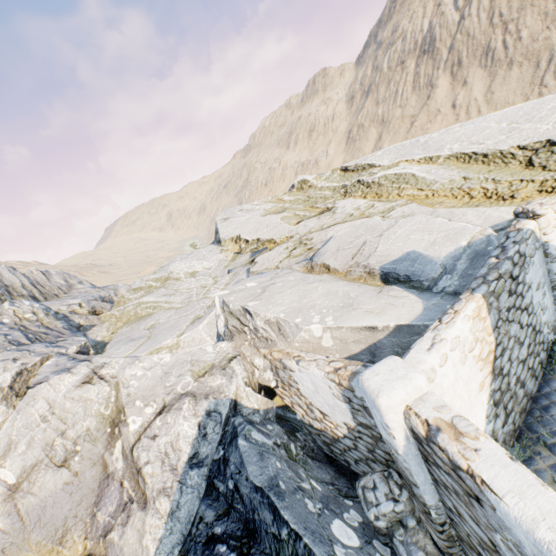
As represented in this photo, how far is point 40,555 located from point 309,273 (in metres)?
8.32

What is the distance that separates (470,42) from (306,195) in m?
45.3

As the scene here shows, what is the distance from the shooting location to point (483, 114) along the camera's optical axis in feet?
110

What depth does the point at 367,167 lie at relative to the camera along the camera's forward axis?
44.3ft

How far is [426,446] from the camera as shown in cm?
320

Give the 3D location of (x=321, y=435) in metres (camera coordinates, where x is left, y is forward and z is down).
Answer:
(-1.00, 6.50, 3.68)

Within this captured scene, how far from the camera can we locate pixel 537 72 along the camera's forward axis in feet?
98.9

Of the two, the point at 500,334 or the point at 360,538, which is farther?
the point at 500,334

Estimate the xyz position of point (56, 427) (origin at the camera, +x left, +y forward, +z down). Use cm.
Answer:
(474, 596, 321)

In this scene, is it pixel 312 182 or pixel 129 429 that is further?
pixel 312 182

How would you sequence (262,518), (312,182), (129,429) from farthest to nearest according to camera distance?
(312,182), (129,429), (262,518)

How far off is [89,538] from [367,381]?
5954 millimetres

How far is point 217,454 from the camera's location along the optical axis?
524 centimetres

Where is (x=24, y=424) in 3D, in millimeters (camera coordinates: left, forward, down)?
(5451, 5984, 3151)

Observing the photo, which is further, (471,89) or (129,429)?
(471,89)

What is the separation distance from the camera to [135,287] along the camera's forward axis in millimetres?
15930

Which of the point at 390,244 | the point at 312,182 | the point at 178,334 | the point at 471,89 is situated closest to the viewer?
the point at 390,244

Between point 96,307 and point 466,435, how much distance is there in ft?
63.0

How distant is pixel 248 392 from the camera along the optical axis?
603 centimetres

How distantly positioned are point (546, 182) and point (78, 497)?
15.3 m

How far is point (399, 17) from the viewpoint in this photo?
60.2 metres

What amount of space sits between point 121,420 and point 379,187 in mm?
12335

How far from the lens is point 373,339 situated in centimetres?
583
